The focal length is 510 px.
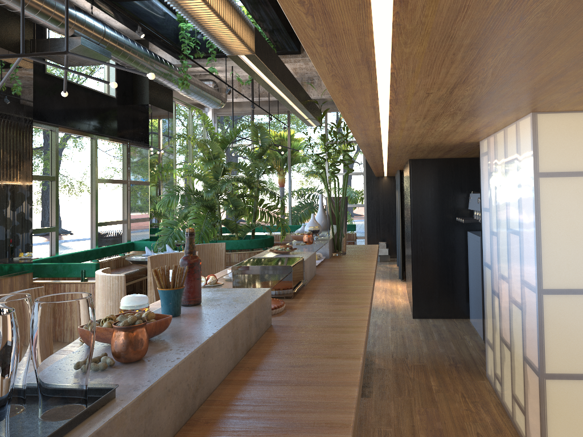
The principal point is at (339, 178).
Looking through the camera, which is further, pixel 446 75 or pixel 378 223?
pixel 378 223

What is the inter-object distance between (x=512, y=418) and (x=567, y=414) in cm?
77

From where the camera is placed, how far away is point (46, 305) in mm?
869

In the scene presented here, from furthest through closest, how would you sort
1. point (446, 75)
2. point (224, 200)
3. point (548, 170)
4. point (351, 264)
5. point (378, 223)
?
point (378, 223) → point (224, 200) → point (351, 264) → point (548, 170) → point (446, 75)

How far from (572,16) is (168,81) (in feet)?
26.3

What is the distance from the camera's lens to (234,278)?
93.7 inches

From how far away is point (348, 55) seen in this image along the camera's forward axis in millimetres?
1608

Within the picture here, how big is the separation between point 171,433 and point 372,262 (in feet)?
9.64

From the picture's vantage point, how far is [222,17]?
2.08m

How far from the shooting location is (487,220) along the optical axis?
165 inches

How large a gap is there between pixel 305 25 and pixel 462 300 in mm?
5628

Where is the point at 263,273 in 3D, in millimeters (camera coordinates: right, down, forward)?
(-378, 476, 2522)

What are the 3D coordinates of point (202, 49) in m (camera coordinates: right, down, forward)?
(-2.34, -2.18, 8.59)

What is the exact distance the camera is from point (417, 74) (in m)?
1.88

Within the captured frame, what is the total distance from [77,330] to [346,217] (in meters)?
3.64

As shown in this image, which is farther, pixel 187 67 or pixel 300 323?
pixel 187 67

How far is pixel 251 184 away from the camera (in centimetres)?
933

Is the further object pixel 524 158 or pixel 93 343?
pixel 524 158

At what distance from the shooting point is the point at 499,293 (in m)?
3.79

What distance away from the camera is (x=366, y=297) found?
8.61 ft

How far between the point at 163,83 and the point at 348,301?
7.00 m

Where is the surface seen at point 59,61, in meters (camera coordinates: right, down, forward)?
(-3.54, -1.47, 6.37)

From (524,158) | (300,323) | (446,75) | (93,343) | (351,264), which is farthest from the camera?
(351,264)
